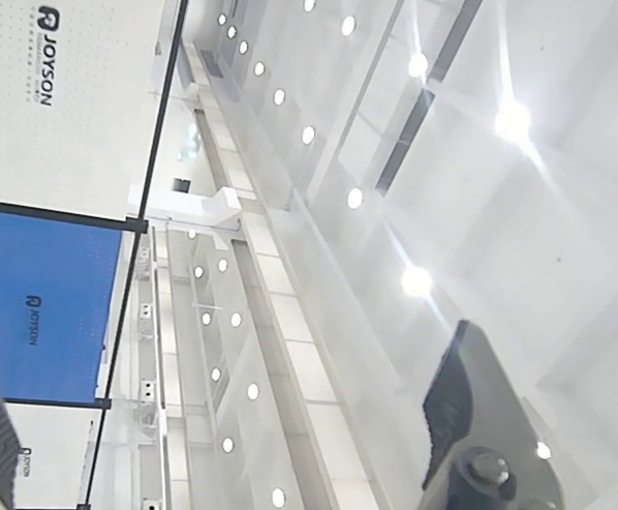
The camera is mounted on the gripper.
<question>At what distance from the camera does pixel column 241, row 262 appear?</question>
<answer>8270 mm</answer>
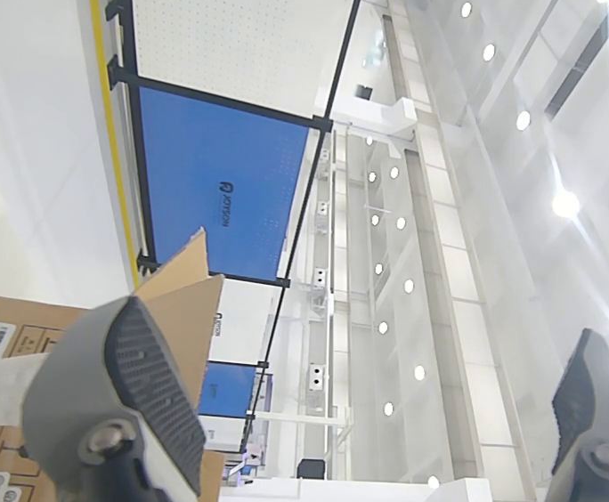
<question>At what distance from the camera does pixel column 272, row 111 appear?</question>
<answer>2535 mm</answer>
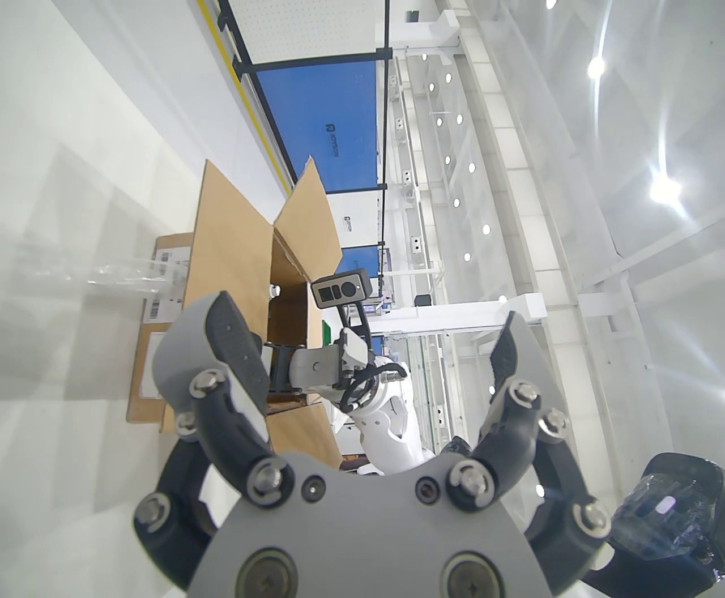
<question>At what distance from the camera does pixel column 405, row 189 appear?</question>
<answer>6800 mm</answer>
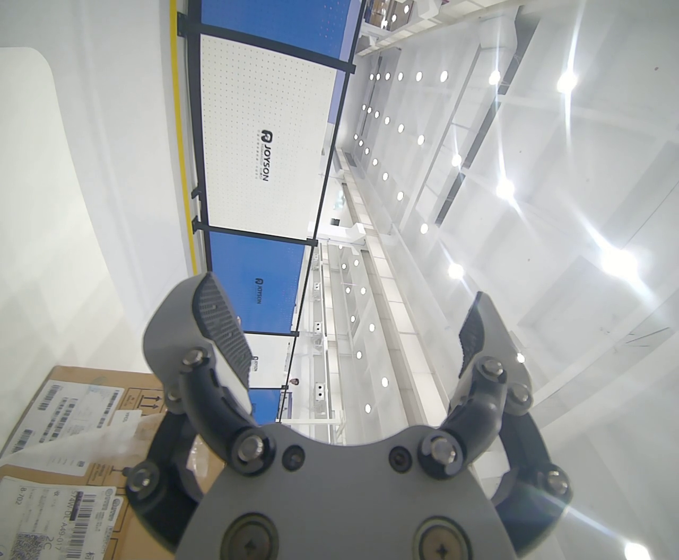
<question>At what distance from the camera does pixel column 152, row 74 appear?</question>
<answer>1336 mm</answer>
